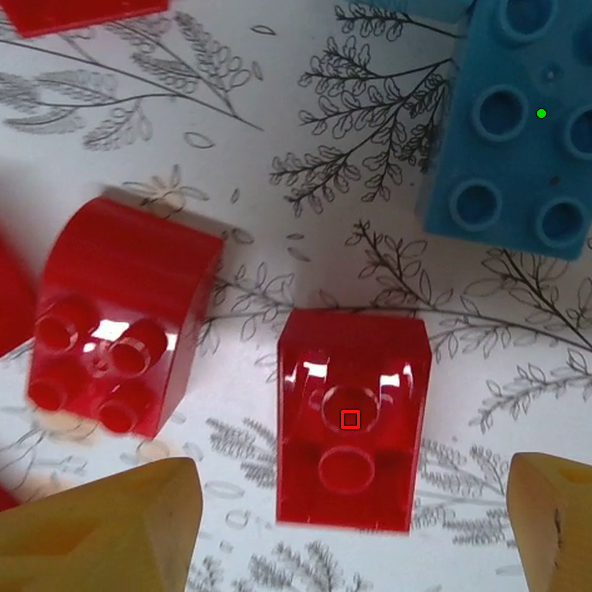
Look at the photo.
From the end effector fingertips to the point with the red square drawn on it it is 1.4 cm.
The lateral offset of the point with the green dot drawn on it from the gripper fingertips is 3.3 cm right.
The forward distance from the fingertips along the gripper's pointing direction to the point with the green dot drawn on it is 2.1 cm.
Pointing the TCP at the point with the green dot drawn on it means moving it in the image up.
